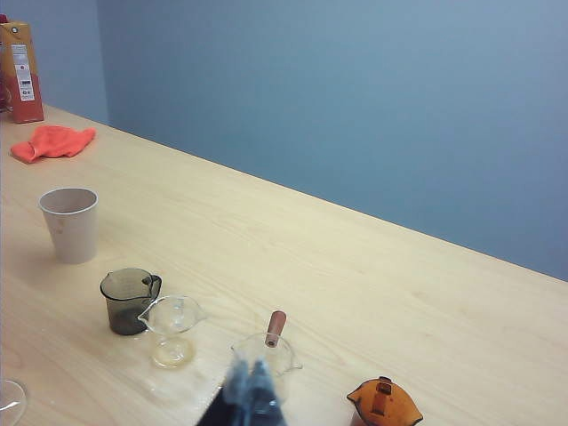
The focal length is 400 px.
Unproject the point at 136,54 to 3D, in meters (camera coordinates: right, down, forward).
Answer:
(-0.724, -0.777, 2.000)

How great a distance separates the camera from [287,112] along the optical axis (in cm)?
178.3

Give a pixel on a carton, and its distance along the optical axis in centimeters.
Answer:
(18, 60), 96.1 centimeters

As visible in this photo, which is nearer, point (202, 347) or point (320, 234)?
point (202, 347)

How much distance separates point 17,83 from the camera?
3.214ft

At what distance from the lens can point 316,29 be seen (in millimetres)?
1574

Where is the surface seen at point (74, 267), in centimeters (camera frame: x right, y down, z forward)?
(-30.4, 7.9, 59.3)

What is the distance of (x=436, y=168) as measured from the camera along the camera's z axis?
5.311 ft

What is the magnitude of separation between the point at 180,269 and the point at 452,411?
0.41 meters

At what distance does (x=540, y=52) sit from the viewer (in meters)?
1.31

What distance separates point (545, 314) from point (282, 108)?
1.38 m

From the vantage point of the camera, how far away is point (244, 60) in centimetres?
175.7

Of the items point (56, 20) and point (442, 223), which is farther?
point (56, 20)

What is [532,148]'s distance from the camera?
1.44 m

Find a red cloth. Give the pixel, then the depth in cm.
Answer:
(53, 141), 90.2 cm

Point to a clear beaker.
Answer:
(268, 351)

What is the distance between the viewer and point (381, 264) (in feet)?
2.26

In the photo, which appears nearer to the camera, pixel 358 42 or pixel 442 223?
pixel 358 42

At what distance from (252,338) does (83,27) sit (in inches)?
80.22

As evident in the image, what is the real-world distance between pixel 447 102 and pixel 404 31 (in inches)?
11.87
